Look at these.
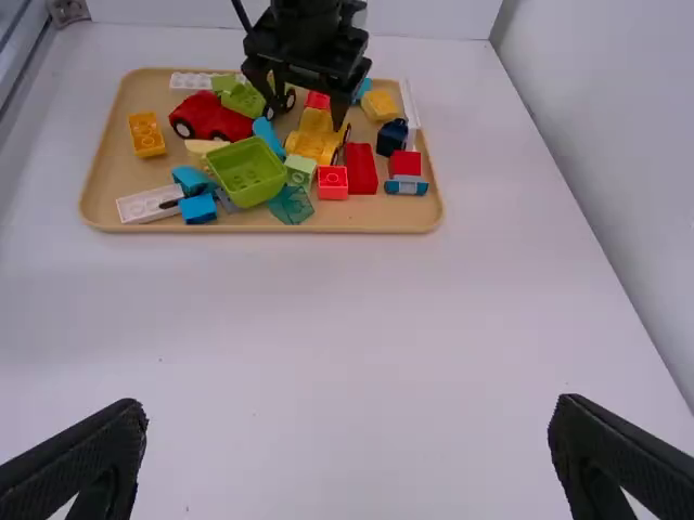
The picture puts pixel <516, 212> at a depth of 0.502 m.
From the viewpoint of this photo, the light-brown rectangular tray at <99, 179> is 0.450 m away.
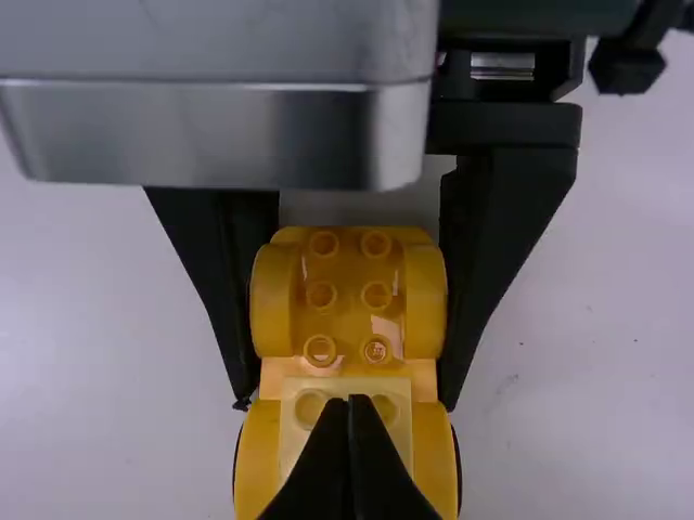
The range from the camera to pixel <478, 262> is 0.098 m.
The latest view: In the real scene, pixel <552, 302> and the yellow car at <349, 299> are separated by 0.082 m, point to point.
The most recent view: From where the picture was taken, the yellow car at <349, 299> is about 0.106 m away.
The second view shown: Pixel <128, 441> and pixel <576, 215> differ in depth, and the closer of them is pixel <128, 441>.
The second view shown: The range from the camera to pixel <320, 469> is 0.063 m.
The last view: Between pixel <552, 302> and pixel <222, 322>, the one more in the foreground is pixel <222, 322>.
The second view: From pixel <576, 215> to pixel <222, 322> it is 0.132 m.
